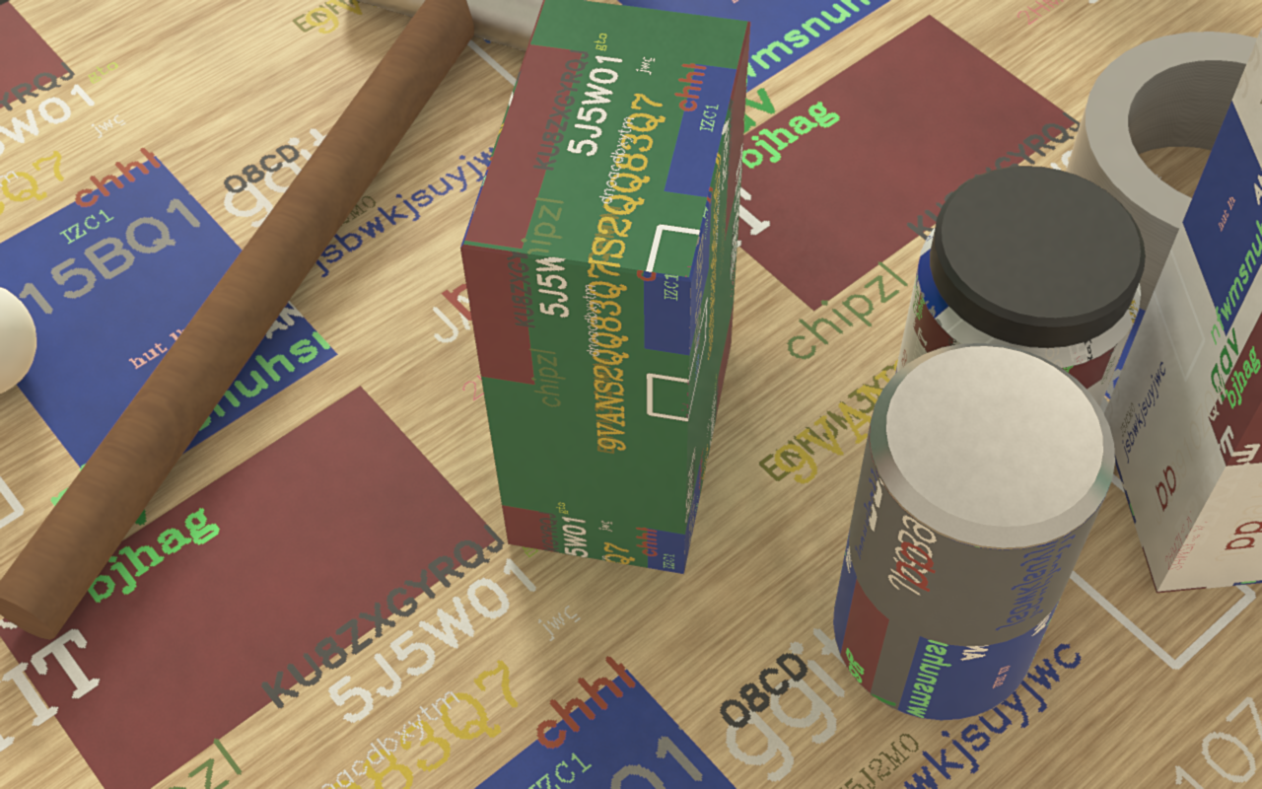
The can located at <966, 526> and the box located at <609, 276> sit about 11.4 cm from each other.
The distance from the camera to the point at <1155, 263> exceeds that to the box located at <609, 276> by 16.8 cm.
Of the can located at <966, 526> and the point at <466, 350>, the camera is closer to the can located at <966, 526>.
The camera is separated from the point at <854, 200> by 64.4 cm.
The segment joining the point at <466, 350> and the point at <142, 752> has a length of 18.4 cm.
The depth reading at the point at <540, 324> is 44.6 cm.
